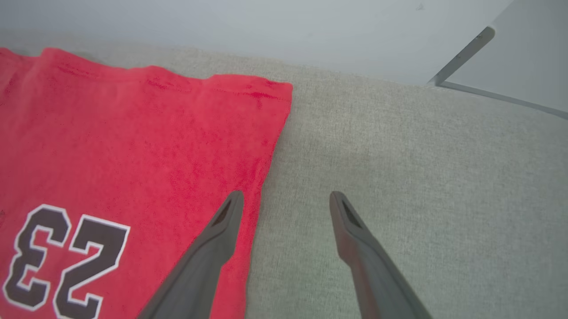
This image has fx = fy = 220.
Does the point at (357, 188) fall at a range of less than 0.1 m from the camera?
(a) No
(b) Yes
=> a
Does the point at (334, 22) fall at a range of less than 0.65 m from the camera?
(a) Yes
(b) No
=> a
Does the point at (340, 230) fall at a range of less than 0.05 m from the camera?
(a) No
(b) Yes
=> a
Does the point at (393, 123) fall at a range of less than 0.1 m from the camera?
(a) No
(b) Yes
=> a
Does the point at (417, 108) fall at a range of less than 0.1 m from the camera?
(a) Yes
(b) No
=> b
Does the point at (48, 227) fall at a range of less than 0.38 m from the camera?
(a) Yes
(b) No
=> a
